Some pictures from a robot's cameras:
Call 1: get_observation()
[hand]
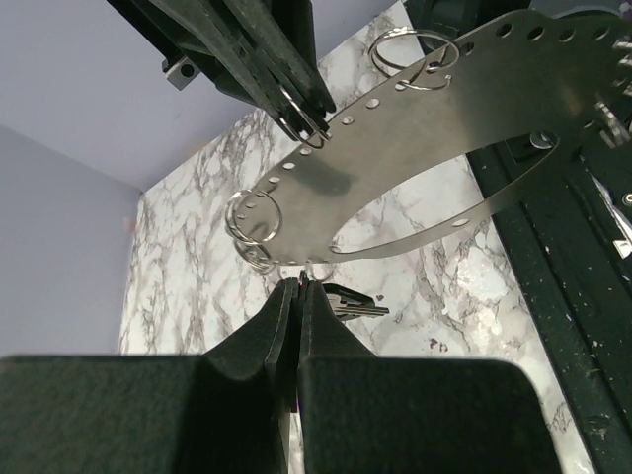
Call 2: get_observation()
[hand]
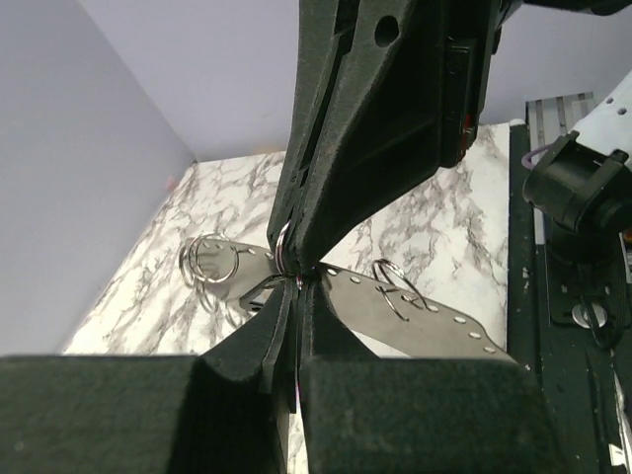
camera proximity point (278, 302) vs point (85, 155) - point (278, 302)
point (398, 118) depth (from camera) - 15.0 centimetres
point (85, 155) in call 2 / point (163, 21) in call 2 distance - 28.9 centimetres
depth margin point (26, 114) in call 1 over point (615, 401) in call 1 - 43.6 centimetres
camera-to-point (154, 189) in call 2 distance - 86.9 centimetres
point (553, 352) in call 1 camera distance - 32.6 centimetres
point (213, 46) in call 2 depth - 71.7 centimetres
